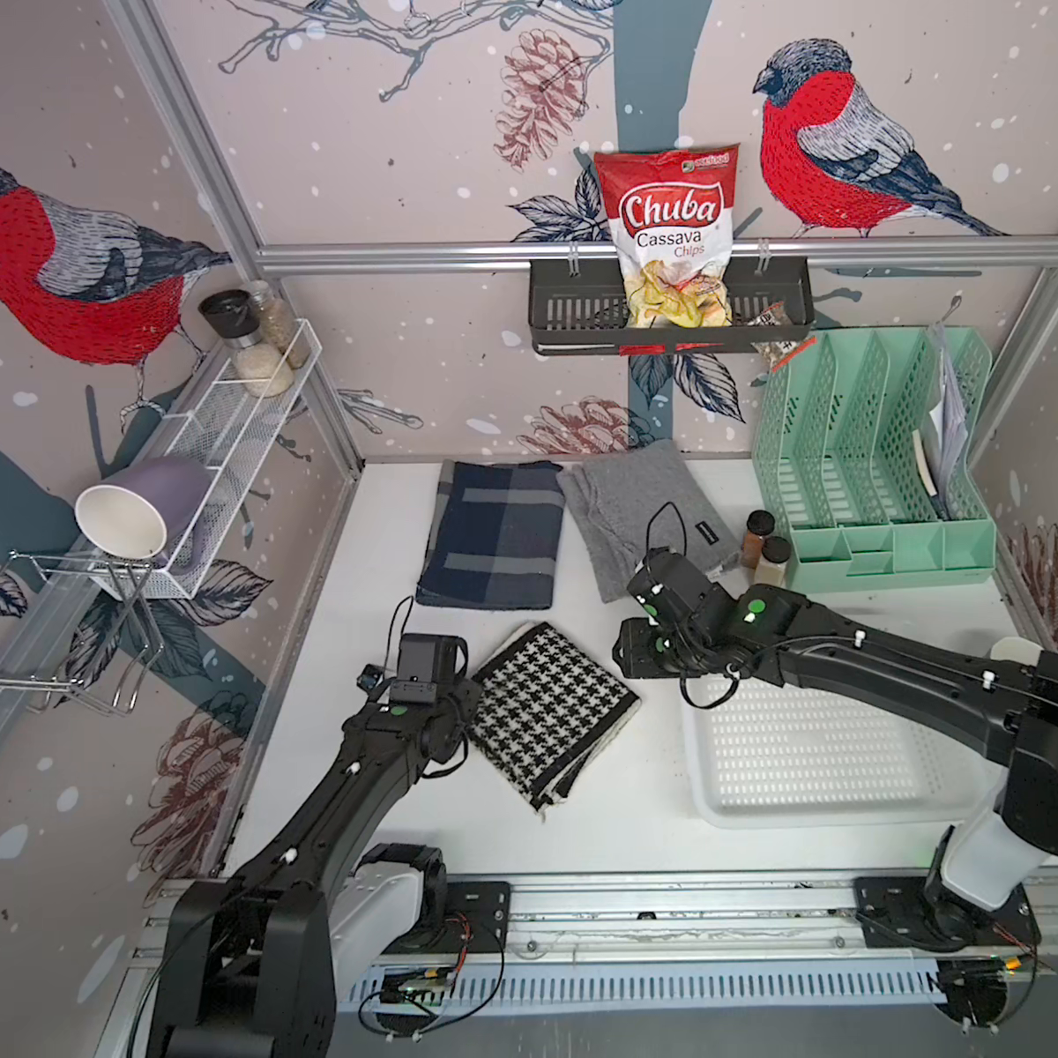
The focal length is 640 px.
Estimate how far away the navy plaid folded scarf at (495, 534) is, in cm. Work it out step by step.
True span ≈ 22.7 cm
Edge pixels: (430, 528), (560, 540)
Span in the image = √((560 - 430)² + (540 - 528)²) = 131 px
Depth = focal length × true span / span in the image = 640 × 22.7 / 131 = 110.9 cm
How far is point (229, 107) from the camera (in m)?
0.811
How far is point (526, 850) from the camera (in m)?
0.823
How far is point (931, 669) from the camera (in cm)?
49.0
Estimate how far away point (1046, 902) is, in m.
0.762
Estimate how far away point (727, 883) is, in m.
0.780
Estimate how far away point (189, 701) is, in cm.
83.9
